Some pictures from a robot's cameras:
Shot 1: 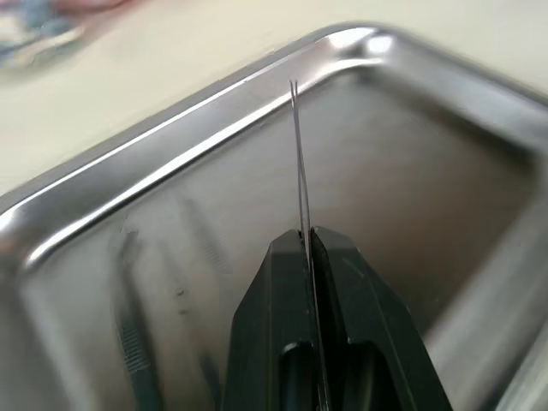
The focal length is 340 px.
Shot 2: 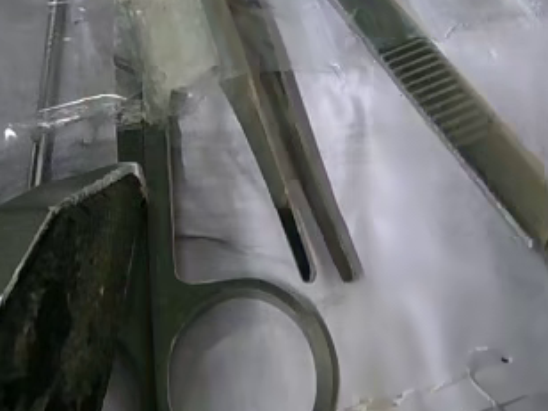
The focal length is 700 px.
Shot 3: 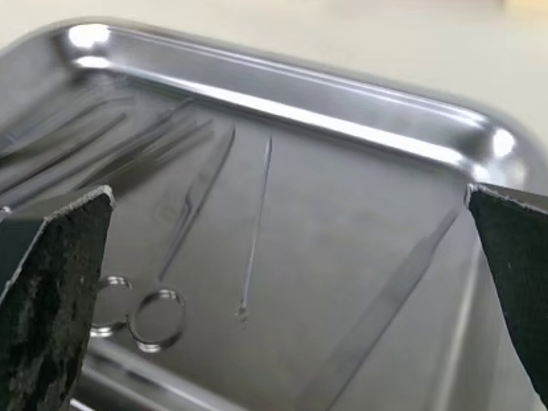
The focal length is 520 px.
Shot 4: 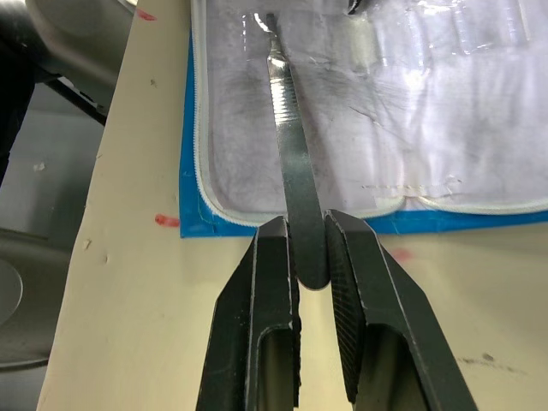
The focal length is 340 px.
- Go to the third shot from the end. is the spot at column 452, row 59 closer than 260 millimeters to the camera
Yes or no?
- yes
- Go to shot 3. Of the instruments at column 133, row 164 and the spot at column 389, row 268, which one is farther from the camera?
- The instruments at column 133, row 164 lies farther out.
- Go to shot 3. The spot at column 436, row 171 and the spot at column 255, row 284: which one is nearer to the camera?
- The spot at column 255, row 284 is closest.
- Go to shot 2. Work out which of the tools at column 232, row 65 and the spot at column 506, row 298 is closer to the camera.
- The spot at column 506, row 298 is in front.
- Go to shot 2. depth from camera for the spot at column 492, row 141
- About 104 millimeters.
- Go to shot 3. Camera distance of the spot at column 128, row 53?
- The camera is 312 millimeters from the spot at column 128, row 53.
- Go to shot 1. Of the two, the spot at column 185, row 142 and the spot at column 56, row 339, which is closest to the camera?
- That would be the spot at column 56, row 339.
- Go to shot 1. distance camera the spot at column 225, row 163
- 180 millimeters from the camera.
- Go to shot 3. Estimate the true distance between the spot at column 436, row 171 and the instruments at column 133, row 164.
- The distance is about 155 millimeters.
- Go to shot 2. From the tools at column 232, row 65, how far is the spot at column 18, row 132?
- 35 millimeters or so.
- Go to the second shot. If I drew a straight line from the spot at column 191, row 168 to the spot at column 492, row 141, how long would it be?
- I'd say 45 millimeters.
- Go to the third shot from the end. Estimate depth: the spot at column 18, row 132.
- Roughly 111 millimeters from the viewpoint.
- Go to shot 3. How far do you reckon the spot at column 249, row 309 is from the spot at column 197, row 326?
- The distance is about 21 millimeters.
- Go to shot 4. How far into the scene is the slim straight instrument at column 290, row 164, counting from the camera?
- That's 115 millimeters.
